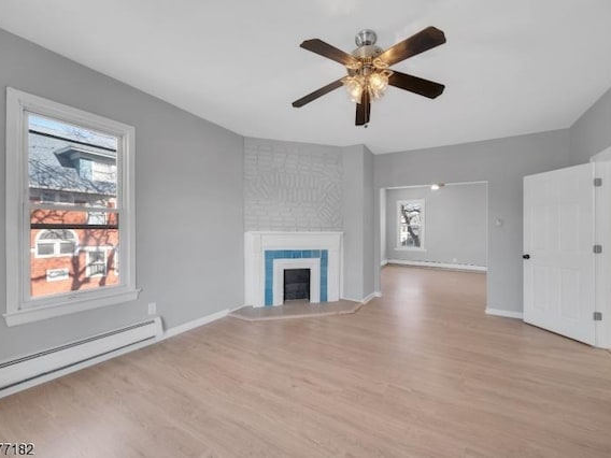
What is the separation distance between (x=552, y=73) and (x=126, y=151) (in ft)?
13.3

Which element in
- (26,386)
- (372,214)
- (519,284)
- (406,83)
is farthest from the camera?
(372,214)

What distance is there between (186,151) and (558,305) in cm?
485

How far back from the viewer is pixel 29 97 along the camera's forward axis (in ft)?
7.06

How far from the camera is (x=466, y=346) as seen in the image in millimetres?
2721

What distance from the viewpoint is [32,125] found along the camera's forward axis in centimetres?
223

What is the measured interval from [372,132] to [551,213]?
246cm

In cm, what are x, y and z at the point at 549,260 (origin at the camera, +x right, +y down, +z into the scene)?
(301, 39, 304)

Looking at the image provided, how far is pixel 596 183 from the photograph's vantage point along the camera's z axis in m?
2.62

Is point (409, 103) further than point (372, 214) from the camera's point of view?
No

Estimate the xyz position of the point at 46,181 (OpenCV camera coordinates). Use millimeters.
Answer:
(-2115, -393, 2296)

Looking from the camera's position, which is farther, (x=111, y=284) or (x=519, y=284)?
(x=519, y=284)

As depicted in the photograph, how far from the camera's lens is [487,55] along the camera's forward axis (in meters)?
1.97

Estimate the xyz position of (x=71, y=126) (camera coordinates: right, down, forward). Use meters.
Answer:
(-2.04, -0.90, 2.44)

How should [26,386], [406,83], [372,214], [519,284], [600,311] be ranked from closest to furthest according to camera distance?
1. [406,83]
2. [26,386]
3. [600,311]
4. [519,284]
5. [372,214]

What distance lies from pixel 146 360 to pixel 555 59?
443 cm

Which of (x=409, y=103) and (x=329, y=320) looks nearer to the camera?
(x=409, y=103)

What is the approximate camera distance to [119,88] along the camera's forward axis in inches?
106

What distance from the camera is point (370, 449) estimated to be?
1484mm

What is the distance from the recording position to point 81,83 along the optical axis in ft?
8.00

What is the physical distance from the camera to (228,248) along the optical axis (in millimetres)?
3891

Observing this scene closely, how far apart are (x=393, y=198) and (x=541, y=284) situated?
18.5ft

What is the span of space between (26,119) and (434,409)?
374 cm
